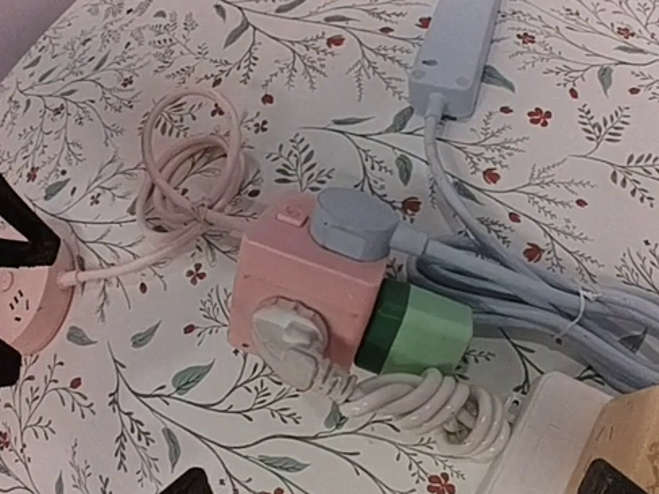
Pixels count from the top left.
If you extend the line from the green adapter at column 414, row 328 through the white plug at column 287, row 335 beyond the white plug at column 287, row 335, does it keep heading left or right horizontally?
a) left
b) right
a) left
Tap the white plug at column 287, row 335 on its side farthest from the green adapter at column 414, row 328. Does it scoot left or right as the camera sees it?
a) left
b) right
b) right
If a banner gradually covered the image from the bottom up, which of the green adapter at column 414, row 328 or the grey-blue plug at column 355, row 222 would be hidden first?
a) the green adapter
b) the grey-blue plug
a) the green adapter
